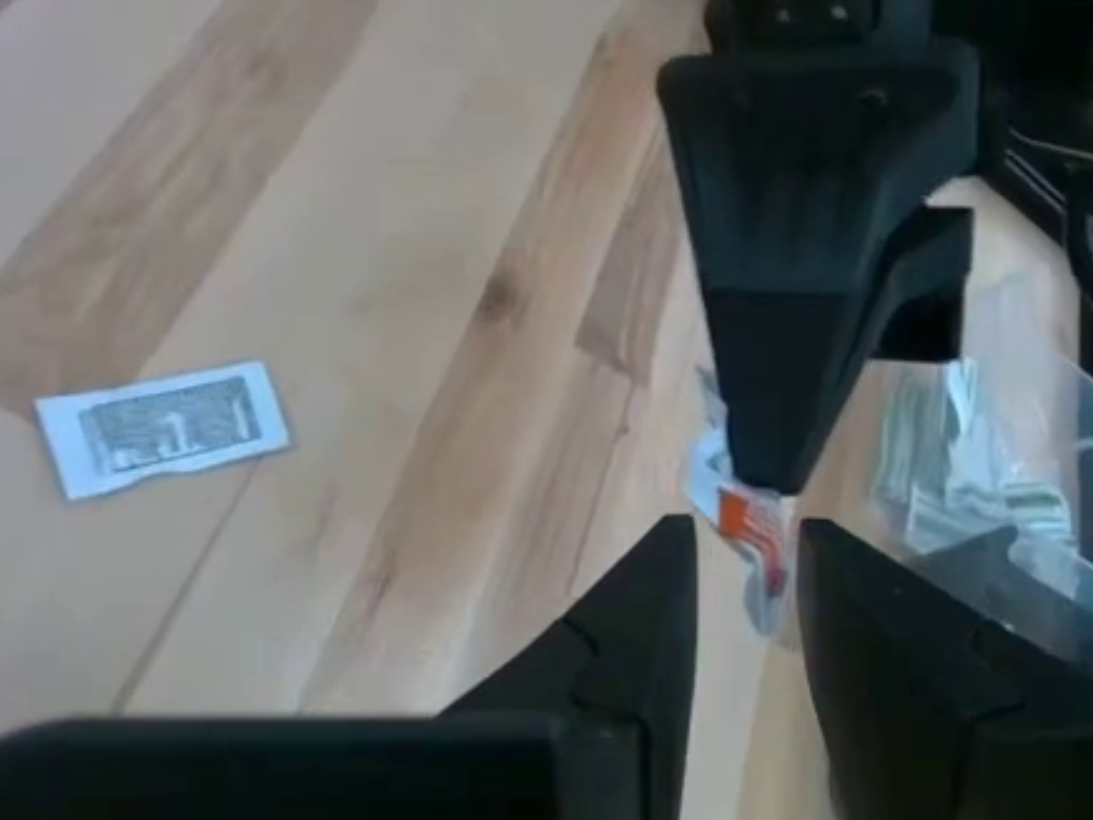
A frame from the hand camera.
the white printed packet @ <164, 427> est. width: 0.03 metres.
the white printed packet @ <164, 427> distance to camera: 0.25 metres.
